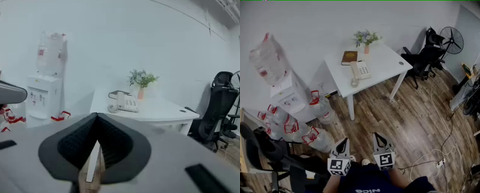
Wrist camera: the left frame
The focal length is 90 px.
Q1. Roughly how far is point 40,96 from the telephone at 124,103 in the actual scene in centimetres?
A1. 78.2

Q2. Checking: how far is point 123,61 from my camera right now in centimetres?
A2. 107.3

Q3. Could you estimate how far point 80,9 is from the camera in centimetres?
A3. 76.7

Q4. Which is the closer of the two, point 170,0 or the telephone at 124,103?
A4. telephone at 124,103

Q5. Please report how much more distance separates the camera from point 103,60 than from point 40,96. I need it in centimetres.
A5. 31.9

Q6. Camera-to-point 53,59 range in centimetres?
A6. 72.4

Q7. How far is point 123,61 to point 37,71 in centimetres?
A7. 98.5

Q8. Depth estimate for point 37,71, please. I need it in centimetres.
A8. 68.4

